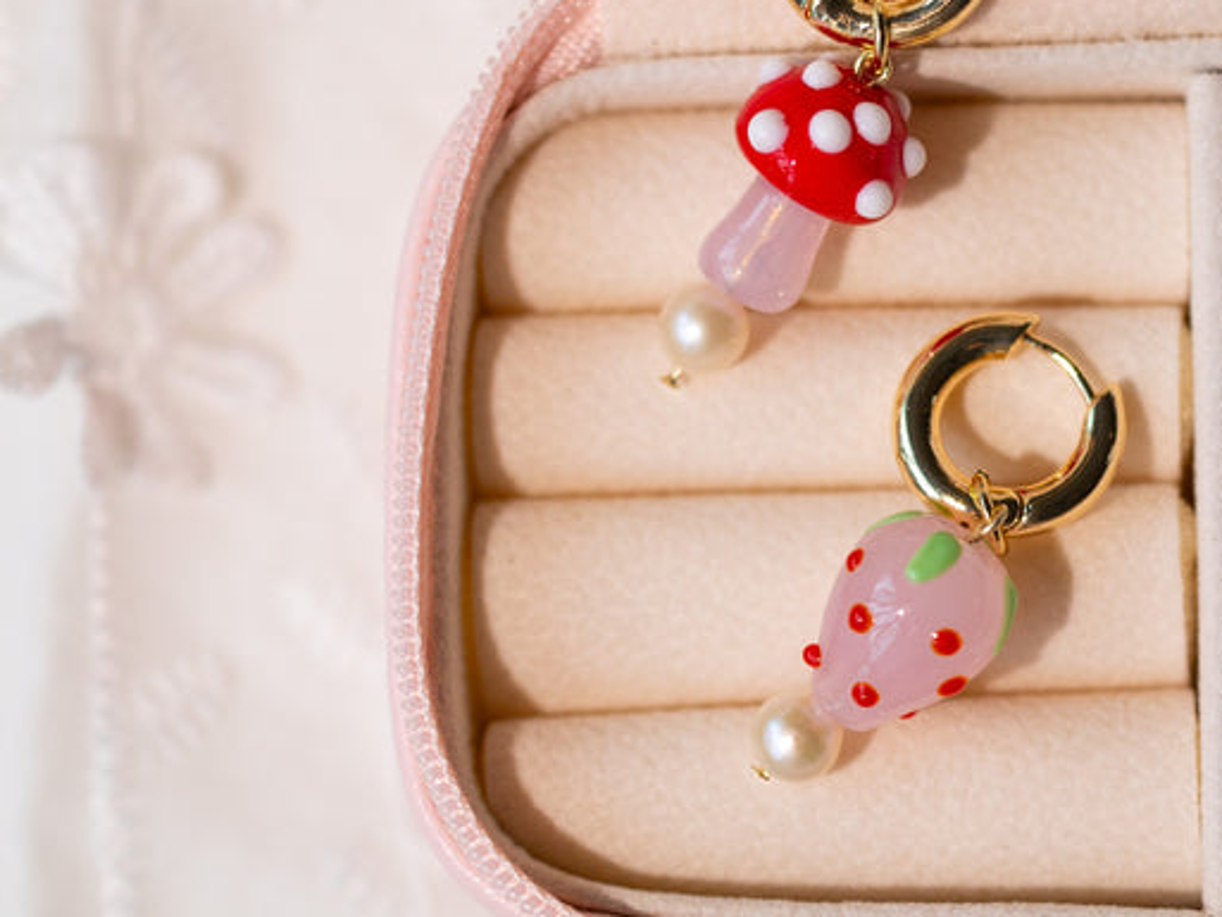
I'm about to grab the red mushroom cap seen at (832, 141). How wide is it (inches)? 0.5 inches.
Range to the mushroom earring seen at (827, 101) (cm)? 19.4 centimeters.
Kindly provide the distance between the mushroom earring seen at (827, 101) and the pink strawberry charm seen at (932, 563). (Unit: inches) 1.2 inches.
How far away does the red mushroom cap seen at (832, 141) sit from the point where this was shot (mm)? 192 millimeters.
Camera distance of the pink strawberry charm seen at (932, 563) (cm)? 19.2 centimeters.
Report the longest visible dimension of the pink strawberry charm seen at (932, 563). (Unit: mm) 33 millimeters.
